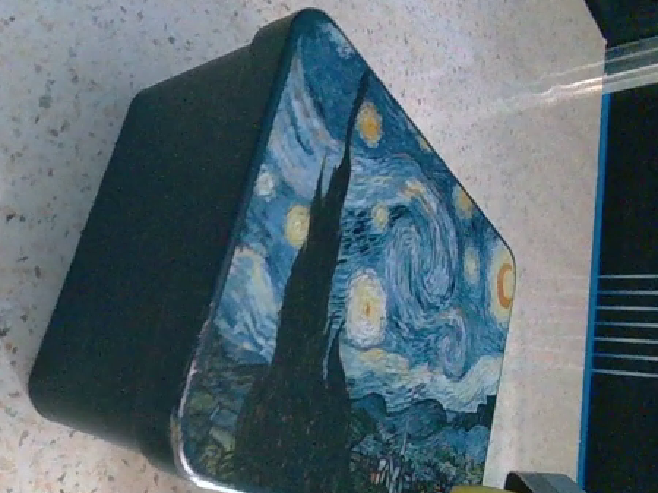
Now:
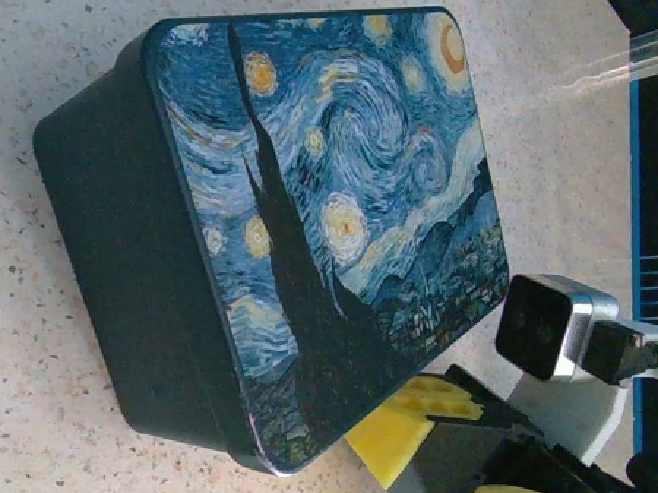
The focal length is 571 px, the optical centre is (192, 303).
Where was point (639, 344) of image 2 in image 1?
moved
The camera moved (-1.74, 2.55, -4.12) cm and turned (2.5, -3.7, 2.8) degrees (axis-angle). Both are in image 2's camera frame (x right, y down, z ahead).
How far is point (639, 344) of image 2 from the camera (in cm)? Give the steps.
In image 1: it moved, so can't triangulate
Depth: about 22.5 cm
